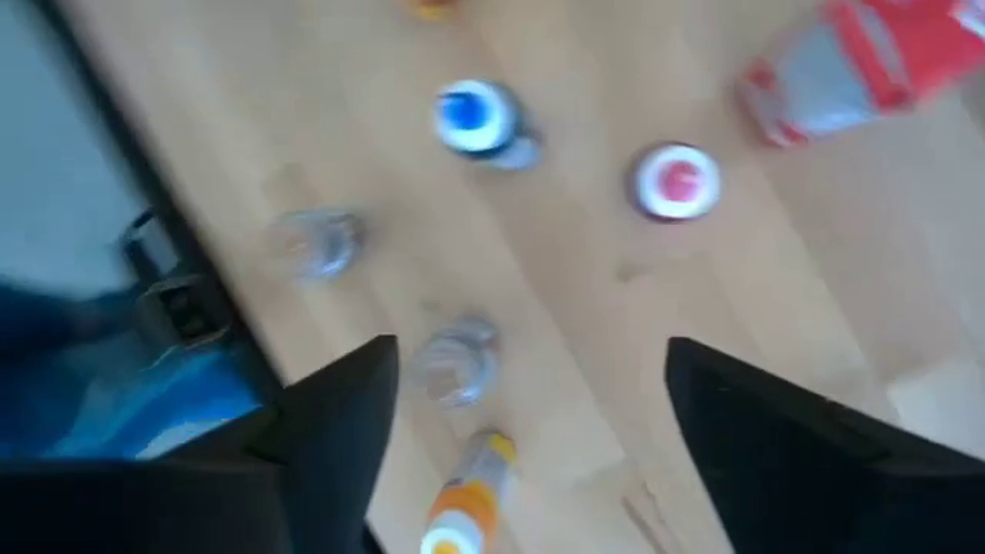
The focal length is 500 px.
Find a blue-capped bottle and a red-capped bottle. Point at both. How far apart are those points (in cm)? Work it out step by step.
Blue-capped bottle: pixel (473, 119), depth ≈ 19.9 cm
Red-capped bottle: pixel (674, 182), depth ≈ 18.6 cm
Difference in the image plane ≈ 8.1 cm
Depth difference = 19.9 − 18.6 = 1.3 cm
Straight-line distance = √(difference in the image plane² + depth difference²) = √(8.1² + 1.3²) = 8.2 cm
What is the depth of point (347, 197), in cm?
32.2
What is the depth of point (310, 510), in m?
0.067
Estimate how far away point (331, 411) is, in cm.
7.3
